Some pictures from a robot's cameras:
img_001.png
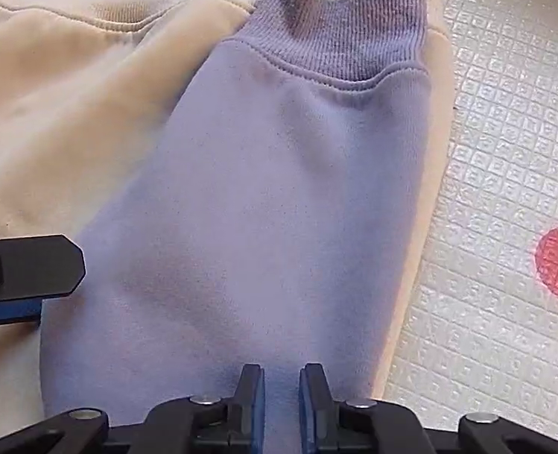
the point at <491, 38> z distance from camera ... 238 millimetres
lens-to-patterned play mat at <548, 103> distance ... 216 millimetres
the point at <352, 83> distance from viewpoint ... 207 millimetres
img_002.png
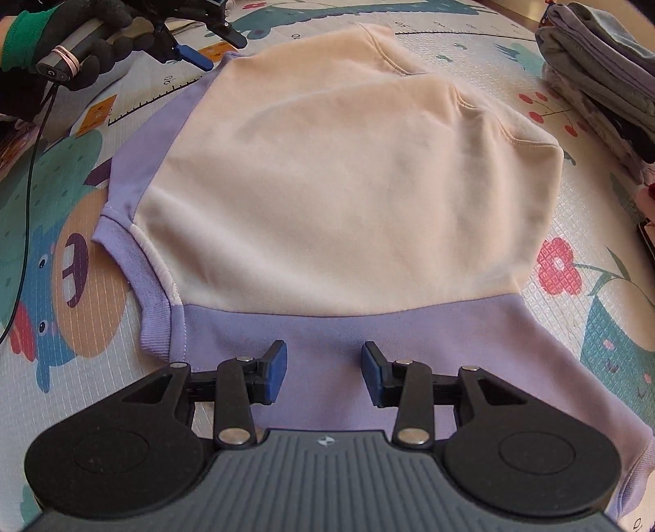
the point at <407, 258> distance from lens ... 200 millimetres
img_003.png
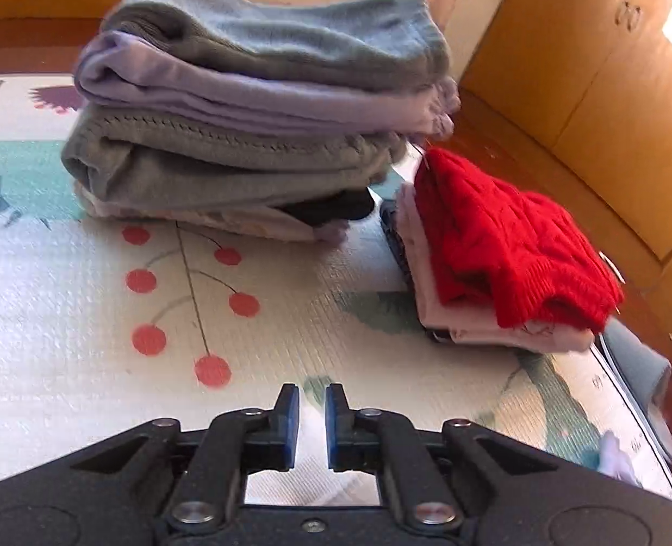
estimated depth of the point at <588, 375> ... 437 millimetres
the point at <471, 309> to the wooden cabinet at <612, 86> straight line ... 1209 millimetres
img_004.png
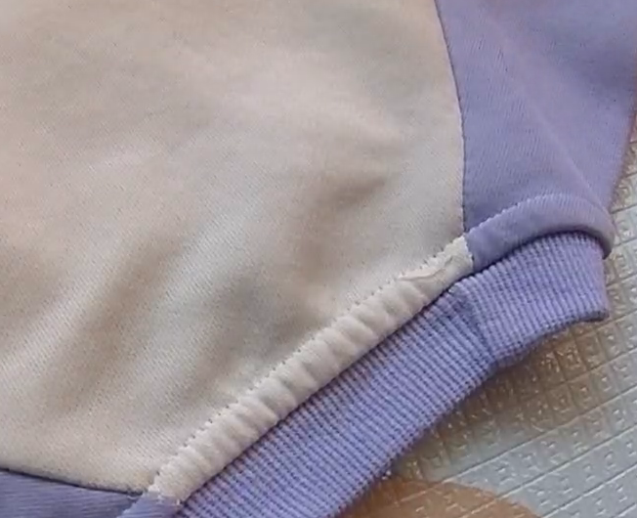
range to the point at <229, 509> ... 131 millimetres
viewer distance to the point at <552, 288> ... 156 millimetres
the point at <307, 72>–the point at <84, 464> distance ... 110 millimetres
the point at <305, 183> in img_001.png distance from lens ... 194 millimetres
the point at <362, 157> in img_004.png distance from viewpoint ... 173 millimetres
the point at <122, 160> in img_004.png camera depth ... 162 millimetres
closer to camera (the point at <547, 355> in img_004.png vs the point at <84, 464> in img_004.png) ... the point at <84, 464> in img_004.png
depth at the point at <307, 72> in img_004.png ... 183 millimetres
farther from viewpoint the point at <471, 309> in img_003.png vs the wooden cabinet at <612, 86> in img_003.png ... the wooden cabinet at <612, 86> in img_003.png
